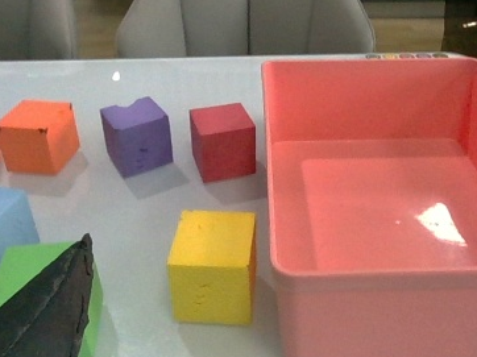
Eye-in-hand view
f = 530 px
1. Is the yellow cube positioned less than 42 cm from the arm's fingertips? Yes or no?
Yes.
2. fingertips—the pink bin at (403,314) distance? (in centimetres) Round it. Just the number.
26
